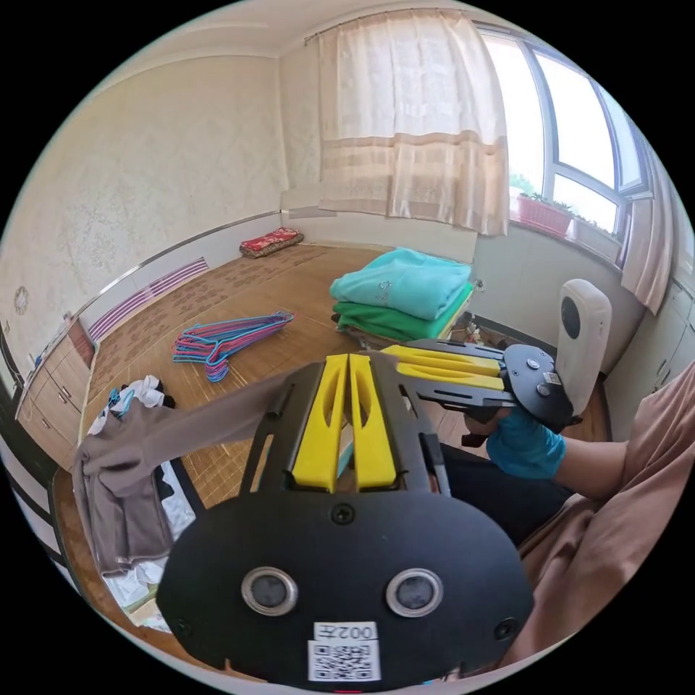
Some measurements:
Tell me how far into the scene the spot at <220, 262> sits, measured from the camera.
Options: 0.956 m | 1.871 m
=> 1.871 m
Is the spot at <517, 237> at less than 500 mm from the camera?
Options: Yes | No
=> No
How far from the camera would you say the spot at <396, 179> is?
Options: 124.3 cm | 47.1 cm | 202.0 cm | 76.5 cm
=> 124.3 cm
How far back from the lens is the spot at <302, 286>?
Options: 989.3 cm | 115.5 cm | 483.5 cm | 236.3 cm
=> 115.5 cm
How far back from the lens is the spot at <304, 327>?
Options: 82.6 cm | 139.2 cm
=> 82.6 cm
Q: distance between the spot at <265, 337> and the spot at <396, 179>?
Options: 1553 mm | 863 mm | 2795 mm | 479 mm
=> 1553 mm
